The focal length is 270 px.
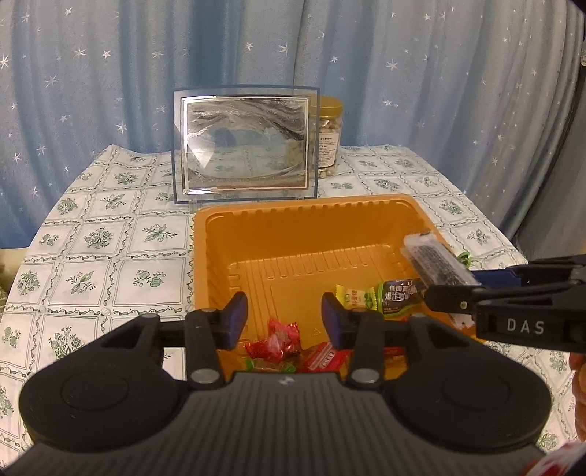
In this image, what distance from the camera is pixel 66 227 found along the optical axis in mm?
332

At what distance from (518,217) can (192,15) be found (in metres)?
1.501

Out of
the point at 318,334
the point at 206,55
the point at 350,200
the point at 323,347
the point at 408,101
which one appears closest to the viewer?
the point at 323,347

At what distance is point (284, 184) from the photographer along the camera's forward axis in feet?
1.335

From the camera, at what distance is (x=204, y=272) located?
22.5cm

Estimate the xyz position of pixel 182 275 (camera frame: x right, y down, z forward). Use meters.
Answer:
(-0.118, 0.051, 0.297)

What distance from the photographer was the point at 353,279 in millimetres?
313

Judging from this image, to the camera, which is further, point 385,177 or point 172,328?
point 385,177

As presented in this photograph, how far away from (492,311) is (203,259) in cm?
22.2

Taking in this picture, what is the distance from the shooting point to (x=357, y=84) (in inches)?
23.66

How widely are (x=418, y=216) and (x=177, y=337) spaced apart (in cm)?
31.0

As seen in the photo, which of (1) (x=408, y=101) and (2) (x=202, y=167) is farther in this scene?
(1) (x=408, y=101)

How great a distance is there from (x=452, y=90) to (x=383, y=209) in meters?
0.658

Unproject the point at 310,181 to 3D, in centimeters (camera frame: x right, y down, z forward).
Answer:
(3.8, -7.6, 41.2)

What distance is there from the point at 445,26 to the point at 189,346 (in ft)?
2.974

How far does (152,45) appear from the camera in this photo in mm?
415

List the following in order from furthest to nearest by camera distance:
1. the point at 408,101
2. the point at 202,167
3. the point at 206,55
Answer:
the point at 408,101 → the point at 206,55 → the point at 202,167

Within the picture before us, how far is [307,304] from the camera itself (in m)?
0.285

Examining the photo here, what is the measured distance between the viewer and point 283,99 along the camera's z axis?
1.193 feet

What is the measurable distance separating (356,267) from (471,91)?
0.766 m

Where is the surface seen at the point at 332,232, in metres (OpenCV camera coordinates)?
(0.056, 0.001, 0.328)

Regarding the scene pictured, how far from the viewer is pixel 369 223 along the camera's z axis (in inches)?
13.15

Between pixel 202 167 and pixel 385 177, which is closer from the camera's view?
pixel 202 167
